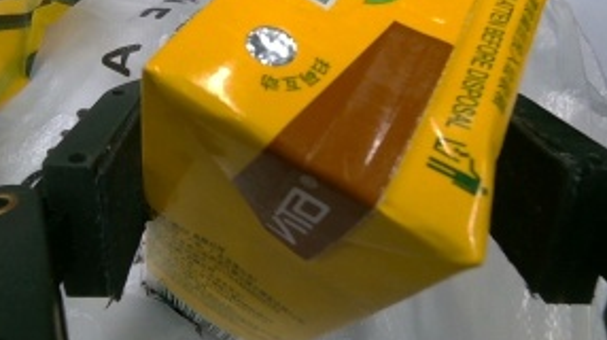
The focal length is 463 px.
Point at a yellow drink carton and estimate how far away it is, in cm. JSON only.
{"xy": [321, 113], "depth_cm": 4.5}
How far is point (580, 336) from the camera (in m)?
0.15
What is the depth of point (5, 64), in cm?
16.1
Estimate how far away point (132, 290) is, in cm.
13.3
